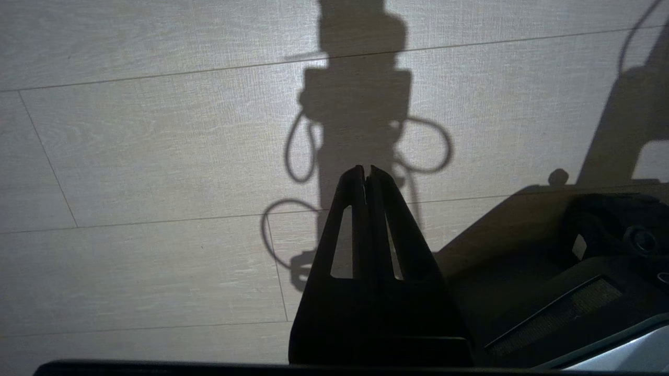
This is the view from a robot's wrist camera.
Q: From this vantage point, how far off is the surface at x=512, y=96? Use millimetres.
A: The camera is 417 millimeters from the surface at x=512, y=96.
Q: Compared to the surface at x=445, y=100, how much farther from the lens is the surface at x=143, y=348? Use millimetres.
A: Roughly 173 millimeters farther from the camera.
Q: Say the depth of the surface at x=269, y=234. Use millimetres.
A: That's 497 millimeters.
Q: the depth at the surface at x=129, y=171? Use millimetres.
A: 465 millimeters, roughly.
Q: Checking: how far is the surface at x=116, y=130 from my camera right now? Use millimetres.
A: I'd estimate 443 millimeters.
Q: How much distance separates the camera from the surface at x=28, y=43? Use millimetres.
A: I'd estimate 406 millimeters.
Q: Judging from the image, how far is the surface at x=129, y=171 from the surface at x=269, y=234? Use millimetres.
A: roughly 210 millimeters
